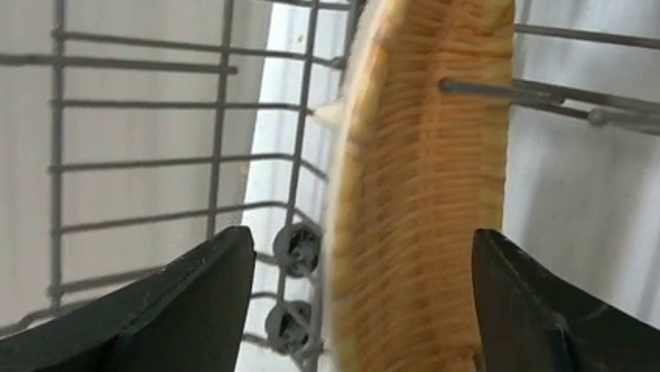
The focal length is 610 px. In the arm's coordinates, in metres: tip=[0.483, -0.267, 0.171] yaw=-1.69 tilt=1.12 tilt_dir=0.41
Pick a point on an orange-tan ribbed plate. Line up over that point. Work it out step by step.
Orange-tan ribbed plate: at (417, 171)
Spot straight below the gripper: (628, 214)
Offset right in the picture ≈ -0.010 m
Offset up in the picture ≈ 0.018 m
Picture right, in the arm's axes = (cos(yaw), sin(yaw)) = (cos(-1.69), sin(-1.69)) = (-0.119, -0.993)
Picture up, in the arm's axes = (-sin(yaw), cos(yaw)) = (0.993, -0.119)
Move = offset right * picture right + offset up * picture up = -0.010 * (-0.119, -0.993) + 0.018 * (0.993, -0.119) = (0.019, 0.008) m
Goal = tip + move = (0.483, -0.267) + (0.019, 0.008) = (0.502, -0.259) m
Length of the move = sqrt(0.019^2 + 0.008^2) = 0.021 m
Lined up to begin with (within 0.02 m)? 0.021 >= 0.02, so no
